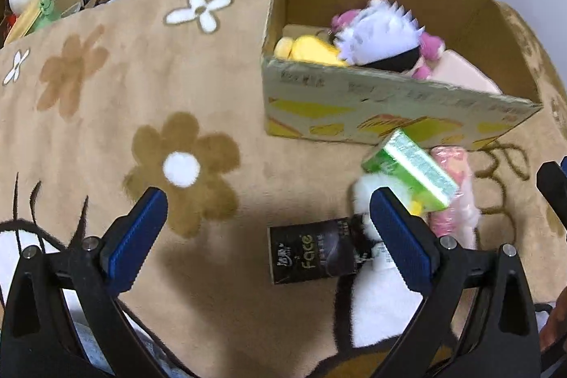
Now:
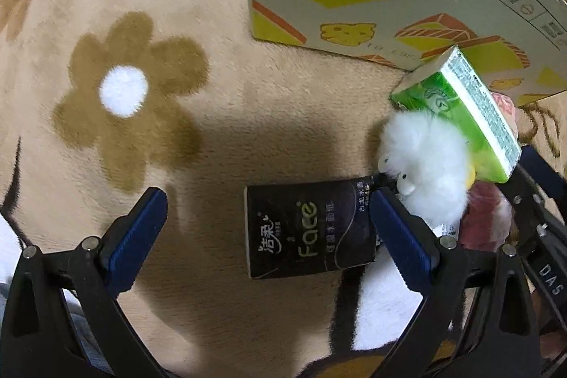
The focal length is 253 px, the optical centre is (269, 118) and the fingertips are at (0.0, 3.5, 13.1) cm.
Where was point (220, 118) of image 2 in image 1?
[250, 186]
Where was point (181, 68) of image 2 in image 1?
[222, 155]
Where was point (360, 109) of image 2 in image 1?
[340, 174]
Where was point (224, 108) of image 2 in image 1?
[252, 180]
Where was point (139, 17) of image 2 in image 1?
[186, 116]
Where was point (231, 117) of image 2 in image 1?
[257, 185]
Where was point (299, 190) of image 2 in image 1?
[301, 228]
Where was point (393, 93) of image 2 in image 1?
[363, 161]
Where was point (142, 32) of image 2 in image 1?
[190, 128]
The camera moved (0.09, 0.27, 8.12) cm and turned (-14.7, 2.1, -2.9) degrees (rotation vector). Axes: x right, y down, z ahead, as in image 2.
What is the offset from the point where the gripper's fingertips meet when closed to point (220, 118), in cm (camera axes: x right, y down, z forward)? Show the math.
In image 1: (250, 186)
Lens distortion: small
Corrected for the turn = (250, 186) rotated by (14.7, -2.1, 2.9) degrees = (240, 118)
Parallax in x = 240 - 220 = 20 px
Pixels from centre = 240 - 269 = -29 px
Depth = (focal length * move right - pixels from centre * move ahead) / parallax = (253 * 0.09 - (-29) * 8.12) / 20 = (22.77 - (-235.48)) / 20 = 258.25 / 20 = 12.9 cm
Right of the camera = (x - centre x) * depth / focal length = (220 - 269) * 12.9 / 253 = -2.5 cm
Down from the camera = (y - centre y) * depth / focal length = (118 - 118) * 12.9 / 253 = 0.0 cm
Offset = (right, down, depth) - fingertips = (-2.5, 0.0, 12.9) - (0.0, 3.5, 13.1) = (-2.5, -3.5, -0.2) cm
Would the fingertips close on that exact spot? no
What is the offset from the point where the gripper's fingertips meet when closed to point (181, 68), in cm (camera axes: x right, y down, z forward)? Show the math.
In image 1: (222, 155)
Lens distortion: too large to triangulate
Depth: about 14.1 cm
Right of the camera: about -5.2 cm
Down from the camera: about -3.0 cm
Offset = (right, down, depth) - fingertips = (-5.2, -3.0, 14.1) - (0.0, 3.5, 13.1) = (-5.2, -6.5, 1.0) cm
Would the fingertips close on that exact spot? no
